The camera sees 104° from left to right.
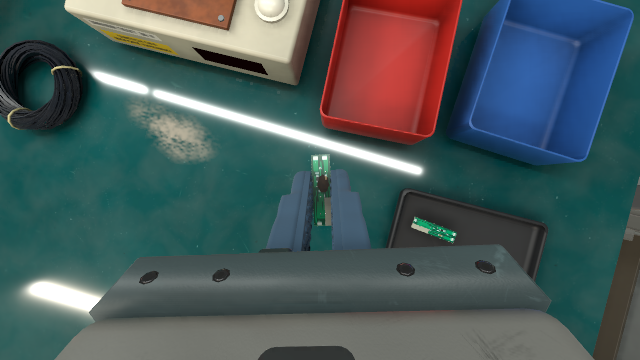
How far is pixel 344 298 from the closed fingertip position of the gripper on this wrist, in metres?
0.106

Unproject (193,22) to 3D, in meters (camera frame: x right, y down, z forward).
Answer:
(-0.113, -0.141, 0.227)

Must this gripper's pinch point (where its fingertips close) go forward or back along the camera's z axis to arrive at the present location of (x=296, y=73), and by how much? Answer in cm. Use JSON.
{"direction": "forward", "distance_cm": 9.2}

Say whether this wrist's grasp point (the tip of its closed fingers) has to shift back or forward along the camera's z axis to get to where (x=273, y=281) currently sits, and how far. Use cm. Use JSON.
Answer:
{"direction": "back", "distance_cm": 9.6}

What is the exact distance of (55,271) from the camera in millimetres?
295

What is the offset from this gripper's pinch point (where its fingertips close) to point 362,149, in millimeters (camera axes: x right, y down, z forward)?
(45, -36, 115)

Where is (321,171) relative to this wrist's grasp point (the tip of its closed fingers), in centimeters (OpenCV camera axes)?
(0.0, -0.8, -0.5)

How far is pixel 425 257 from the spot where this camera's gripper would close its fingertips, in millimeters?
99

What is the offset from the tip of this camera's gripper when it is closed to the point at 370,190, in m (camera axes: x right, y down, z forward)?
(0.054, 0.009, 0.114)

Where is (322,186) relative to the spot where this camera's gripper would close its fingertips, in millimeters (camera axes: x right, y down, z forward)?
(0, 1, -6)

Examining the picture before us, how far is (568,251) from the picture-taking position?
0.267 metres

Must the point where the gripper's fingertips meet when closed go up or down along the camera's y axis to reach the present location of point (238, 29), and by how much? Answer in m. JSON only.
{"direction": "up", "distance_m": 0.136}

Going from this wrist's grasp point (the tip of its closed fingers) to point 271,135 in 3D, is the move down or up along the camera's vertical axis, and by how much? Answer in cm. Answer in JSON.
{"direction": "up", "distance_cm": 5.2}

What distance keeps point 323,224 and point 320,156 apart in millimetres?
42

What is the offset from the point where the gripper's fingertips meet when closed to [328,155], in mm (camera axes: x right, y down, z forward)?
(4, -18, -5)

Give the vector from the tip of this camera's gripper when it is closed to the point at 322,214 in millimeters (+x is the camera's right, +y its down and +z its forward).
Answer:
(0, 19, -6)

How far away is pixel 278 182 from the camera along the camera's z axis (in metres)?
0.283

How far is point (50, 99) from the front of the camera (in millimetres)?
280
